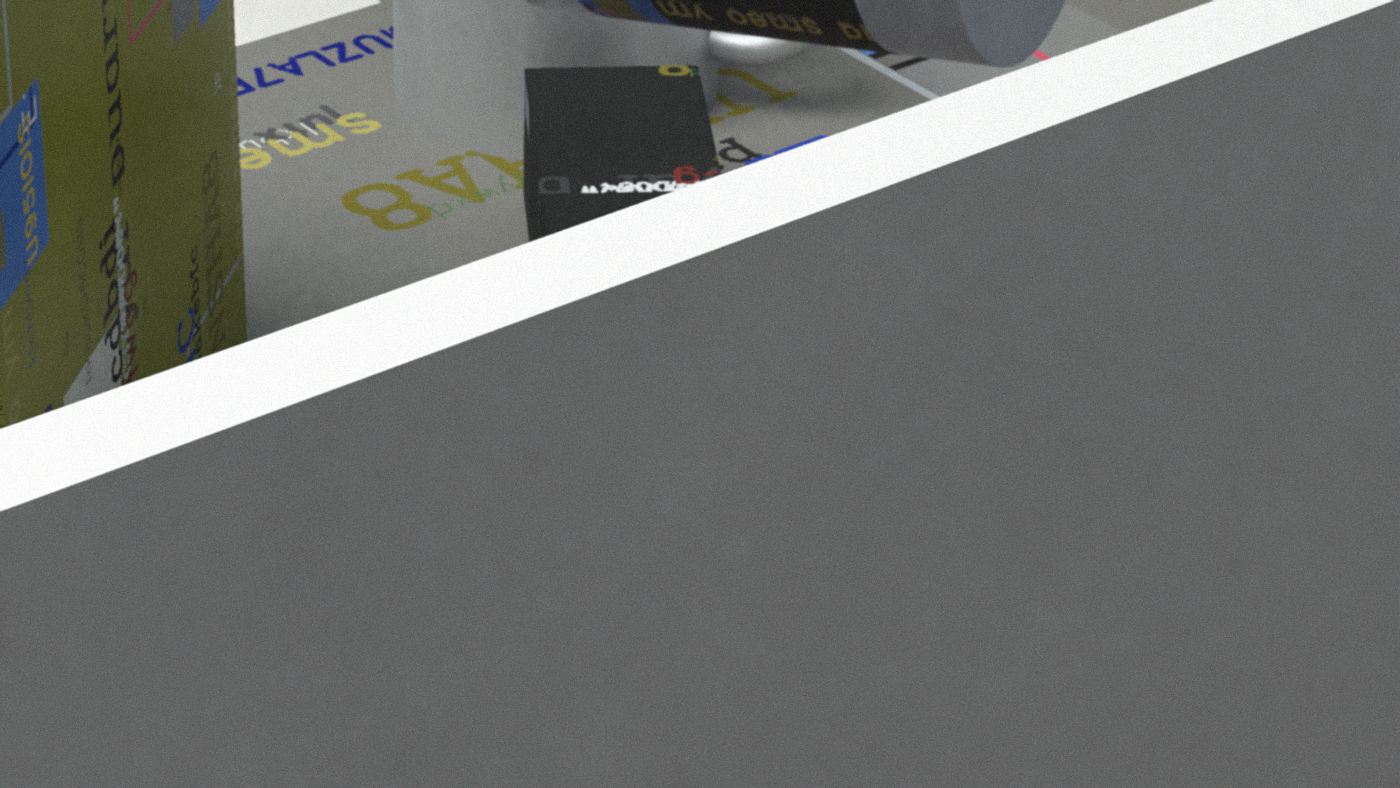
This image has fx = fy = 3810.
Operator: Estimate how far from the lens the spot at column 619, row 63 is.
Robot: 99.7 cm
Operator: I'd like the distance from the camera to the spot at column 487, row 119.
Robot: 100.5 cm
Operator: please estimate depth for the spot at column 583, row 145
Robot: 93.5 cm
